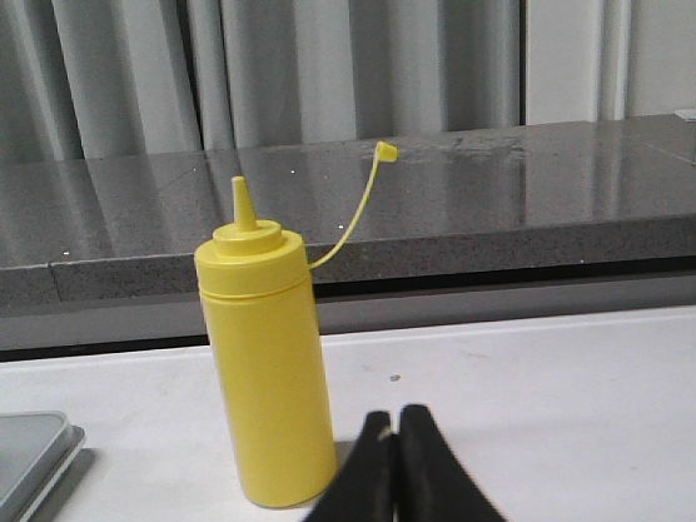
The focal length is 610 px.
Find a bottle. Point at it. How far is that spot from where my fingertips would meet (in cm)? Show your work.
Where the fingertips would meet: pixel (412, 455), depth ~ 11.7 cm
Bottle: pixel (257, 297), depth ~ 32.8 cm
Forward = object depth - fingertip depth = 32.8 - 11.7 = 21.1 cm
Right of the fingertips ~ -7.7 cm
Down from the fingertips ~ -2.6 cm
Total distance = sqrt(forward**2 + right**2 + down**2) = sqrt(21.1**2 + (-7.7)**2 + (-2.6)**2) = 22.6 cm
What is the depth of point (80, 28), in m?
1.068
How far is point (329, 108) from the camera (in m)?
1.145
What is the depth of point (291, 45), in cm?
112.8
